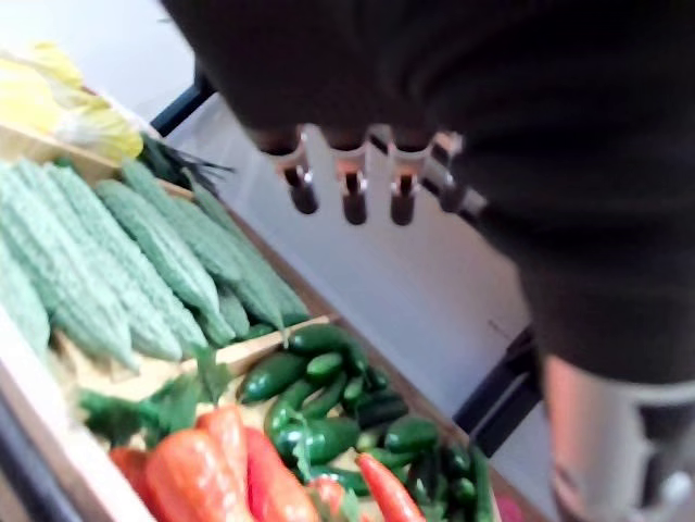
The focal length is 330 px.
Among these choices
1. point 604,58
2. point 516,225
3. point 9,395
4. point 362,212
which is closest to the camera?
point 604,58

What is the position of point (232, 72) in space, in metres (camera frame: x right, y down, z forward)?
(-0.028, -0.045, 0.074)

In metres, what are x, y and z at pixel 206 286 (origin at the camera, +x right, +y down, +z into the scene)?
(-0.149, 0.015, 0.326)

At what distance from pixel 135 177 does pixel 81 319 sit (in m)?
0.209

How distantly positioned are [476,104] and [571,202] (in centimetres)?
2.2

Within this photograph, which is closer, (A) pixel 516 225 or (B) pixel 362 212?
(A) pixel 516 225

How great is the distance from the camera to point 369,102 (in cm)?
7.6

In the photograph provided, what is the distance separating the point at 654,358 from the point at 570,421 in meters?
0.026

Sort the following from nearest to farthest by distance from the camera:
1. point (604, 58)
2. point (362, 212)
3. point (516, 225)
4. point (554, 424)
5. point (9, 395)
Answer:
point (604, 58) < point (516, 225) < point (554, 424) < point (9, 395) < point (362, 212)

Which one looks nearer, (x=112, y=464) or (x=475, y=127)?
(x=475, y=127)

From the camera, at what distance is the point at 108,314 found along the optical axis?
0.233 meters

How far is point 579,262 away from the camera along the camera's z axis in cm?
5.6

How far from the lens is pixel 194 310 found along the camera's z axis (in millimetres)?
320

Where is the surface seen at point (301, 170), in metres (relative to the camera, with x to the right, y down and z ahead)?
(-0.024, -0.044, 0.145)

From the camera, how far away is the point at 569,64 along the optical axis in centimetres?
4.3

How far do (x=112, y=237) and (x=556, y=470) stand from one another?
337 millimetres

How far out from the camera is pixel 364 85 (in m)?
0.071

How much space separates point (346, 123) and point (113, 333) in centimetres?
23.5

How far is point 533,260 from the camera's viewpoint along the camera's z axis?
6.1 centimetres

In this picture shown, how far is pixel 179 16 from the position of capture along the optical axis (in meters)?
0.065

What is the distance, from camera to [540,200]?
2.17 inches

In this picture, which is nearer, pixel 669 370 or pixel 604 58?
pixel 604 58

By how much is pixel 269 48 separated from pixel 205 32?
0.044 ft
